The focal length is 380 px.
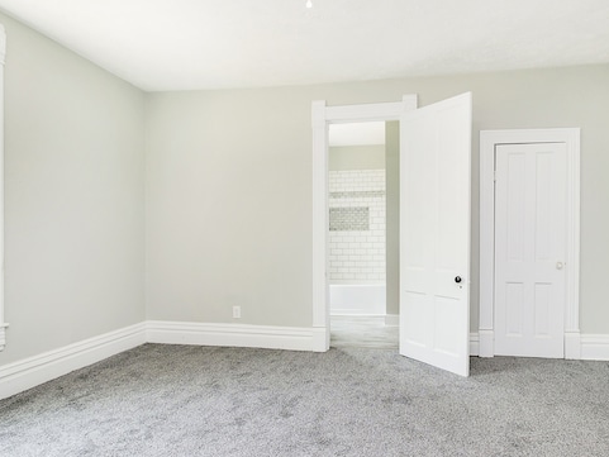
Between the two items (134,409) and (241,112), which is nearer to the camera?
(134,409)

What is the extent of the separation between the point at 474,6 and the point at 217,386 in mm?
3282

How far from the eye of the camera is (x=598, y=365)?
3149 mm

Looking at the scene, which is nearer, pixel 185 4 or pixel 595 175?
pixel 185 4

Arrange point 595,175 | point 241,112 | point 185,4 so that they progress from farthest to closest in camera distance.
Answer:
point 241,112, point 595,175, point 185,4

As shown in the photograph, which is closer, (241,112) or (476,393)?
(476,393)

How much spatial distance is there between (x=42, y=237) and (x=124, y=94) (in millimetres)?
1683

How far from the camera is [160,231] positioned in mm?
4277

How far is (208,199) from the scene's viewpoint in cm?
416

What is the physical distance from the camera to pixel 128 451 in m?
2.11

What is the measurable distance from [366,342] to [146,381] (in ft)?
7.10

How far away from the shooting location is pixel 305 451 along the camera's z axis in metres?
2.03

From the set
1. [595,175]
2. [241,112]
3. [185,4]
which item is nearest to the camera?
[185,4]

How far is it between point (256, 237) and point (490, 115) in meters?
2.61

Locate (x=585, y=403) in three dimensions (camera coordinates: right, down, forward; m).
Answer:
(1.93, 1.20, 2.47)

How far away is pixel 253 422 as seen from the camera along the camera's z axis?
238 cm

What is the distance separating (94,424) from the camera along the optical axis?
242 centimetres

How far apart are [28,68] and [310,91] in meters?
2.31

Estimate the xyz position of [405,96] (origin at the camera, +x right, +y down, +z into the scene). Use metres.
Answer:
(0.99, -1.28, 3.64)

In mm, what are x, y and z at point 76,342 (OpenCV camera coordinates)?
(-1937, 976, 3421)

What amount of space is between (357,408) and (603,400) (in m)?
1.72

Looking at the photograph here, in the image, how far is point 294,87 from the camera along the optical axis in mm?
3947

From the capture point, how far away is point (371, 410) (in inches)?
97.2
